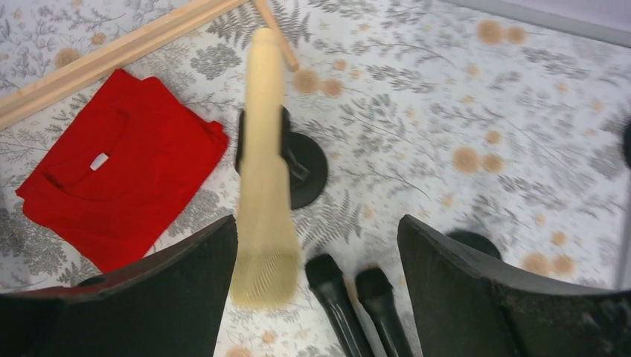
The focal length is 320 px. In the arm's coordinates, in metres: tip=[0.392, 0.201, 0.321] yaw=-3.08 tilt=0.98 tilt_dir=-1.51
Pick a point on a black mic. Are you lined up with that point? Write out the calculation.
Black mic: pixel (325, 278)
Where the gripper would land if lowered straight down: (318, 218)
Gap right in the image ≈ 0.009 m
Gap up in the image ≈ -0.078 m
Image right, in the arm's axes = (cos(yaw), sin(yaw)) = (cos(-3.08), sin(-3.08)) = (-0.998, -0.062)
Image up, in the arm's axes = (-sin(yaw), cos(yaw)) = (0.062, -0.998)
Move = gap right × image right + gap up × image up = 0.009 × (-0.998, -0.062) + (-0.078) × (0.062, -0.998) = (-0.014, 0.077) m
New position = tip + move = (0.392, 0.201) + (-0.014, 0.077) = (0.378, 0.278) m
Distance to move = √((-0.014)² + 0.077²) = 0.078 m
Lined up (within 0.02 m)? 0.078 ≥ 0.02, so no
